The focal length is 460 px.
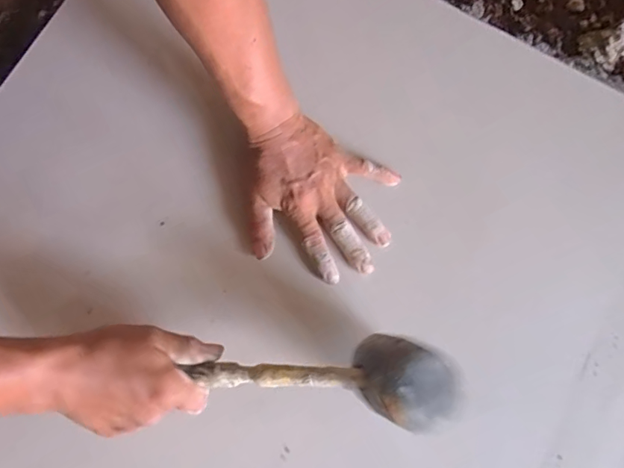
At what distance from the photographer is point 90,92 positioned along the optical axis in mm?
430

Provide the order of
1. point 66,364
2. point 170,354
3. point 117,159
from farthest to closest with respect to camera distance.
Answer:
point 117,159 > point 170,354 > point 66,364

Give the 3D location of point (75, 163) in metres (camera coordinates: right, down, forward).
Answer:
(-0.231, -0.069, 0.415)

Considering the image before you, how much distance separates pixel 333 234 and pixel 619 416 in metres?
0.291

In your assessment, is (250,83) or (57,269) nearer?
(250,83)

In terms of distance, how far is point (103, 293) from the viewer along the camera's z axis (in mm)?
399

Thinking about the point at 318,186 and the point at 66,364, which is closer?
the point at 66,364

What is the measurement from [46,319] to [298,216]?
9.55 inches

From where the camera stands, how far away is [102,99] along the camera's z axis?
43.0cm

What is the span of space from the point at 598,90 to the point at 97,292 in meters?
0.521

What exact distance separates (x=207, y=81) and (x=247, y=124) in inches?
3.47

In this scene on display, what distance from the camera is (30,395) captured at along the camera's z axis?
0.278m

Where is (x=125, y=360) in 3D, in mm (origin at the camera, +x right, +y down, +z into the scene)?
(-133, 89, 311)

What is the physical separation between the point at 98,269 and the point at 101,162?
4.11 inches

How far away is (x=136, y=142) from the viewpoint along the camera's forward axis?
0.424 m

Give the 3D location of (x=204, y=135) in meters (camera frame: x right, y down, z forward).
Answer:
(-0.106, -0.095, 0.432)

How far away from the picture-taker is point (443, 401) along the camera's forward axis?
0.336m

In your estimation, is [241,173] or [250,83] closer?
[250,83]

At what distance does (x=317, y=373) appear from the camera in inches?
13.97

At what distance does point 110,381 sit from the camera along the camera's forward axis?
1.001 feet

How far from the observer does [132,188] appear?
0.417 meters

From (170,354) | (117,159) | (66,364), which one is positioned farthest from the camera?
(117,159)

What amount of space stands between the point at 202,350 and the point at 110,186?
18.3 centimetres
